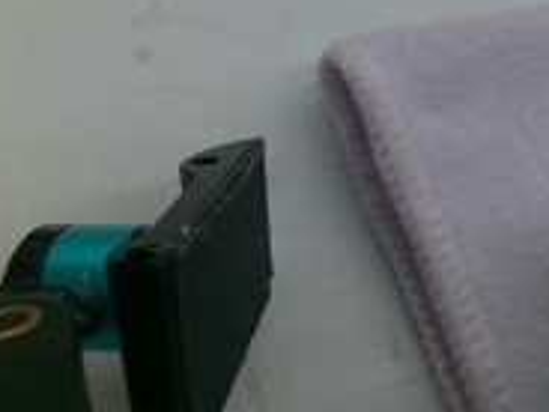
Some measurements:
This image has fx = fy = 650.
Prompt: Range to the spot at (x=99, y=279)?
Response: Roughly 7.5 cm

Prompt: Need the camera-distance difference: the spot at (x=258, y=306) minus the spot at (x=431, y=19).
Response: Roughly -4.2 cm

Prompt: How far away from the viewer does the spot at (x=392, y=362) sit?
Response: Roughly 10.5 cm

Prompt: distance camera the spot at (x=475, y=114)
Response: Roughly 10.8 cm

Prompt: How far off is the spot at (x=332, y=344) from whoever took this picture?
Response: Roughly 10.6 cm

